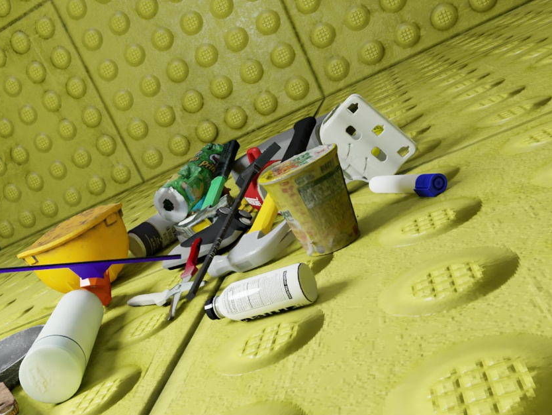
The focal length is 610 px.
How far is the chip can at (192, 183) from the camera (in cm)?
118.3
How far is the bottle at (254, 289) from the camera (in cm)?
60.3
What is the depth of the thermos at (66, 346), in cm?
74.5
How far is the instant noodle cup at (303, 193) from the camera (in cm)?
70.9
